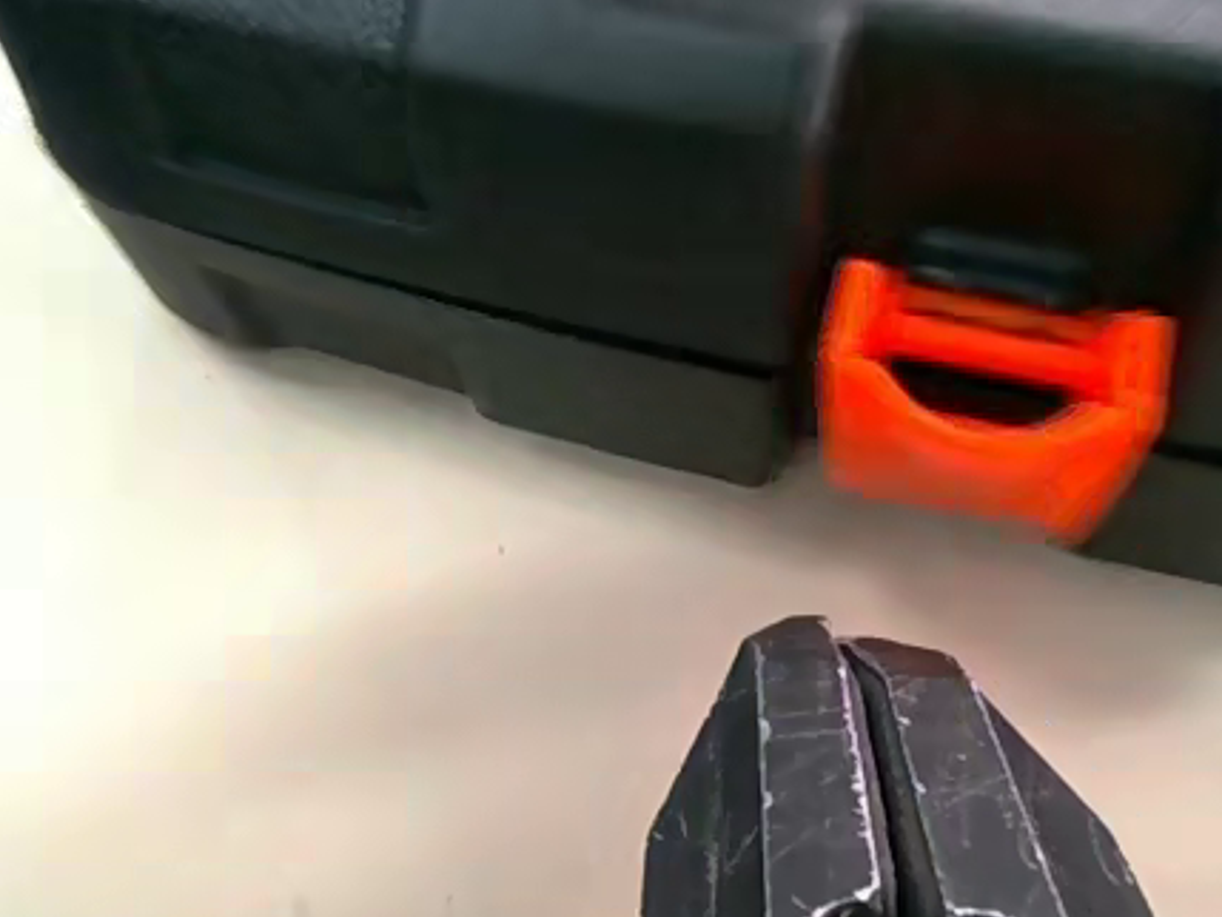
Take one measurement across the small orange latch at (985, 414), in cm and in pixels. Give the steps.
Real span ≈ 2.0 cm
Opposite edges: (967, 512), (1006, 302)
Span in the image = √((1006 − 967)² + (512 − 302)²) = 214 px
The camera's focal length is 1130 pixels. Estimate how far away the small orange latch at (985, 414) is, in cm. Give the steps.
Depth = focal length × real span / span in the image = 1130 × 2.0 / 214 = 10.6 cm
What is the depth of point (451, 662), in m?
0.132
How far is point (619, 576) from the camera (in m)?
0.136
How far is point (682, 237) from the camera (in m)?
0.107
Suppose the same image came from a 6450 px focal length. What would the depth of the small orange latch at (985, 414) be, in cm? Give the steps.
Depth = focal length × real span / span in the image = 6450 × 2.0 / 214 = 60.3 cm
